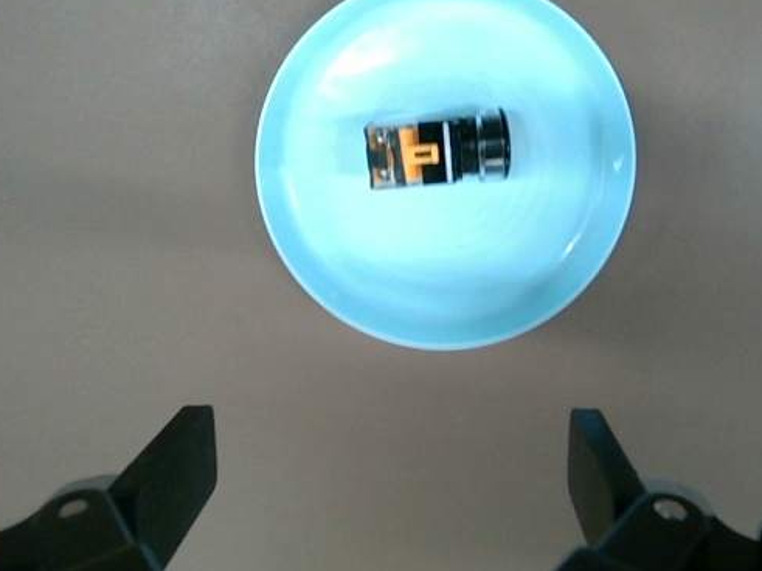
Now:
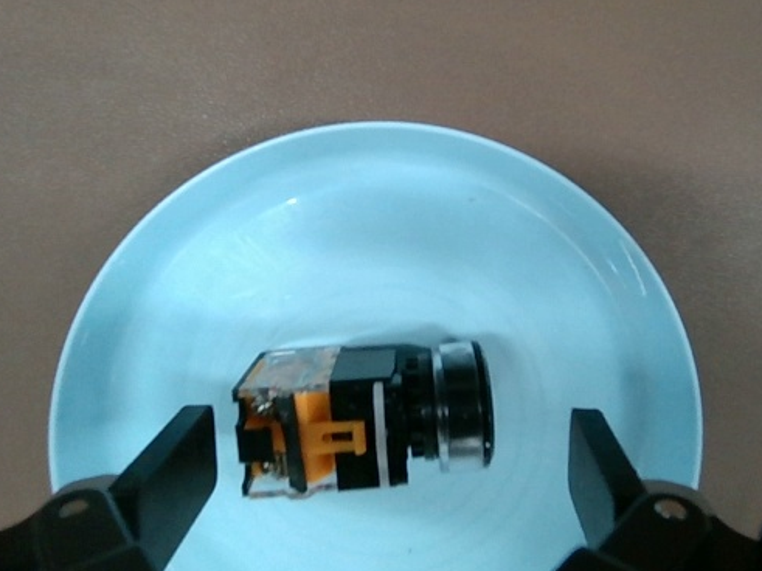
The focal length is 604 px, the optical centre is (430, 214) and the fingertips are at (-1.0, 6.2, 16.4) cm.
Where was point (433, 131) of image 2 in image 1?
out of view
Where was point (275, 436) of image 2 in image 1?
[388, 154]
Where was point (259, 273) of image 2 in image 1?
[368, 72]
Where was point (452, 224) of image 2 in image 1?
[484, 38]
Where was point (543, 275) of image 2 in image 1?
[541, 68]
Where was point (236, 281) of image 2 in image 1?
[354, 77]
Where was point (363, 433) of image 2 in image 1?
[437, 151]
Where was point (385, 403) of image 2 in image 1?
[450, 134]
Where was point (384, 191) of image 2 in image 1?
[441, 18]
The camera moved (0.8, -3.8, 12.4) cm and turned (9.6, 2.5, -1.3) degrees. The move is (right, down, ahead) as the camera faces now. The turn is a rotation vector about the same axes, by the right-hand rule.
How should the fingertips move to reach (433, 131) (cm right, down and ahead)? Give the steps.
Same point in image 1: out of view, so can't triangulate
Depth ≈ 16.8 cm
Right of the camera = (x - centre x) · depth / focal length = (433 - 430) · 16.8 / 604 = 0.1 cm
Down from the camera = (y - centre y) · depth / focal length = (131 - 214) · 16.8 / 604 = -2.3 cm
Offset = (right, down, depth) - fingertips = (0.1, -2.3, 16.8) - (-1.0, 6.2, 16.4) = (1.1, -8.5, 0.4) cm
Between the fingers? no
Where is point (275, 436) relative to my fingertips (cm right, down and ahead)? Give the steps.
Same point in image 1: (388, 154)
Lens distortion: small
Without the rotation = (388, 154) rotated by (-9.6, -2.5, 1.3) degrees = (362, 254)
Shift in y = 254 - 436 = -182 px
Pixels from centre = 254 - 214 = 40 px
Depth = (focal length · move down - pixels from centre · move ahead) / shift = (604 · (-3.8) - 40 · 12.4) / (-182) = (-2295.2 - 496) / (-182) = -2791.2 / (-182) = 15.3 cm
Right of the camera = (x - centre x) · depth / focal length = (275 - 430) · 15.3 / 604 = -3.9 cm
Down from the camera = (y - centre y) · depth / focal length = (436 - 214) · 15.3 / 604 = 5.6 cm
Offset = (right, down, depth) - fingertips = (-3.9, 5.6, 15.3) - (-1.0, 6.2, 16.4) = (-2.9, -0.6, -1.1) cm
Between the fingers? maybe
